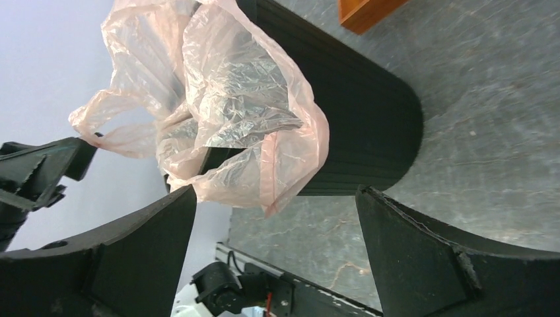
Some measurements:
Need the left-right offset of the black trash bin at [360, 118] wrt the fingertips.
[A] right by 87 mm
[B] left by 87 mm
A
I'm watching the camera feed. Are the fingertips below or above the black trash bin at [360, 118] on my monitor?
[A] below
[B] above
A
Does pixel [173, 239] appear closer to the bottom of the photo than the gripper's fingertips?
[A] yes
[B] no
A
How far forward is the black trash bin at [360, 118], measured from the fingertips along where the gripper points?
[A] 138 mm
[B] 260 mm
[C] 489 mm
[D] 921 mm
A
